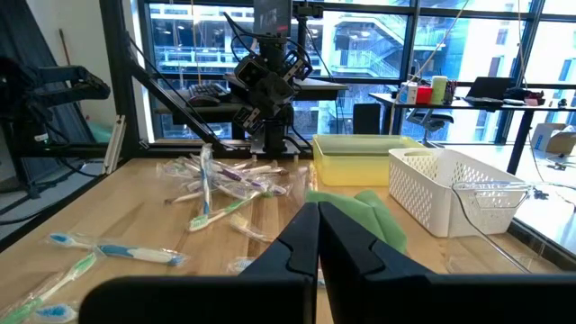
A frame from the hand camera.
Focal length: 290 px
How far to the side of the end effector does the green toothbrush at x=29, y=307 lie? 274 mm left.
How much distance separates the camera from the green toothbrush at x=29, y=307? 289 mm.
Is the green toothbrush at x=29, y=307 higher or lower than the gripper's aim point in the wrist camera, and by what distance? 181 mm down.
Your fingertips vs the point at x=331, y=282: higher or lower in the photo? Higher.
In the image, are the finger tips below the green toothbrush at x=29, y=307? No.
